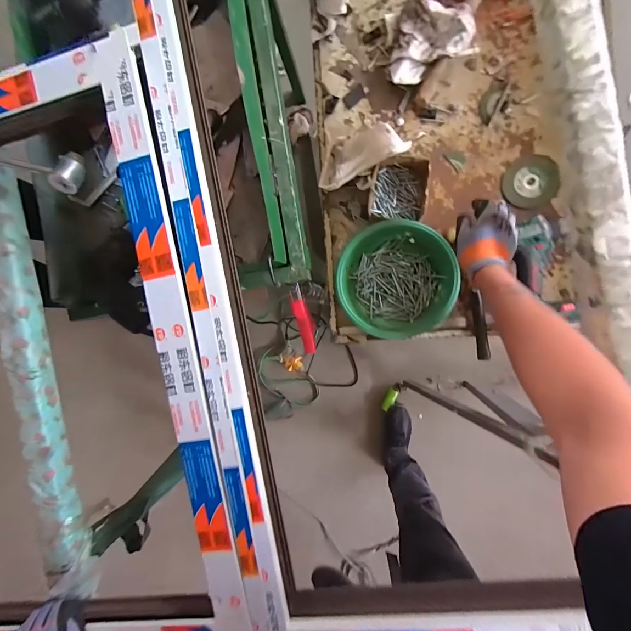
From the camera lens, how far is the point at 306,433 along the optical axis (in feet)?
4.46

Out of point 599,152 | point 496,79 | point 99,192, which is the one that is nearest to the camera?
point 599,152

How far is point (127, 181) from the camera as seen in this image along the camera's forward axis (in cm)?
41.5

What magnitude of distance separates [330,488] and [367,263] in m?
1.12

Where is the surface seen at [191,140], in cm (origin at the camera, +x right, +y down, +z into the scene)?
(-16.7, -23.5, 42.4)

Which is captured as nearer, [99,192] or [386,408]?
[99,192]

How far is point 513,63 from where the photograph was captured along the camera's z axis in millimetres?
626

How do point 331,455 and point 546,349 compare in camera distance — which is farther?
point 331,455

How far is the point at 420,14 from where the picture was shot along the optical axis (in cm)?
60.7

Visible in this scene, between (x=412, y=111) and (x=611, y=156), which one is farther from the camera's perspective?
(x=412, y=111)

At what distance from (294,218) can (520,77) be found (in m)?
0.53

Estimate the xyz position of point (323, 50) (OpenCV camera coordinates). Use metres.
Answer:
(0.017, -0.567, 0.675)

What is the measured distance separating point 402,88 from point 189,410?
2.399 ft

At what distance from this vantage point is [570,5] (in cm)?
39.5

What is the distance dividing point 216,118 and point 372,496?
4.689ft

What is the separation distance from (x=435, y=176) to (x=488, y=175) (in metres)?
0.10

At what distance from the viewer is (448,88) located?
0.65m

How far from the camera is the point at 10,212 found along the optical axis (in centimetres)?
56.5

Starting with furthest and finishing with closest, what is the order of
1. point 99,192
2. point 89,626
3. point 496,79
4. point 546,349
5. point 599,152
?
point 99,192 → point 496,79 → point 89,626 → point 599,152 → point 546,349

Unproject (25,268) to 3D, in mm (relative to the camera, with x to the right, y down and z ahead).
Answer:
(-530, -86, 577)

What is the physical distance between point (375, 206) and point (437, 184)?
134mm

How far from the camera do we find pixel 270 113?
59.7 cm

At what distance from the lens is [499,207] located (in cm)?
51.1
